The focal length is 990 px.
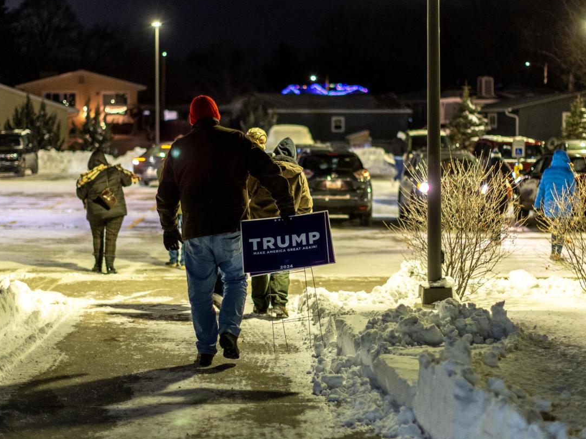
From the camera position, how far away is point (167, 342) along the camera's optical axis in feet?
27.6

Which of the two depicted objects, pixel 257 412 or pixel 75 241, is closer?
pixel 257 412

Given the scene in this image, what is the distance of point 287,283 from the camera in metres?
9.75

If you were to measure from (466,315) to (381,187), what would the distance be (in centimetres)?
2575

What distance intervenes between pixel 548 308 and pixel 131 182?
5989 millimetres

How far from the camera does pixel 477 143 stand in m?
37.6

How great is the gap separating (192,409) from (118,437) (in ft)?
2.19

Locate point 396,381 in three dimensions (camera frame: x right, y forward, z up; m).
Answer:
(0.64, 6.11, -1.00)

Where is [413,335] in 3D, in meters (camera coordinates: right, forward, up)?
(0.88, 7.14, -0.84)

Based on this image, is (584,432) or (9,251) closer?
(584,432)

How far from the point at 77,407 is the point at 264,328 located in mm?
2980

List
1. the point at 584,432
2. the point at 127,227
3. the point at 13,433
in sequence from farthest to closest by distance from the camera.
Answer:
the point at 127,227 > the point at 13,433 > the point at 584,432

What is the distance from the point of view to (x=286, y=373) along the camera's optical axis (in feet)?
23.9

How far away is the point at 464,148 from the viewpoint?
163 ft

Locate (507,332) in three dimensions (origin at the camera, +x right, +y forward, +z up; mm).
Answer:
(1595, 7331, -842)

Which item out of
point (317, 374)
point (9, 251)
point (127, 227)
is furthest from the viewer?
point (127, 227)

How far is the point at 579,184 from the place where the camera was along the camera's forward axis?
10849mm

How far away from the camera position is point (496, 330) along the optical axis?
732 centimetres

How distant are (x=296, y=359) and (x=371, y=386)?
134 cm

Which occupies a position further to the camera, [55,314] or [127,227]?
[127,227]

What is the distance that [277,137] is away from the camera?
48.9 m

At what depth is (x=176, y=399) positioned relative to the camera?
6.52 meters

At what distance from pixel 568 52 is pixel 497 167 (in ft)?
89.3
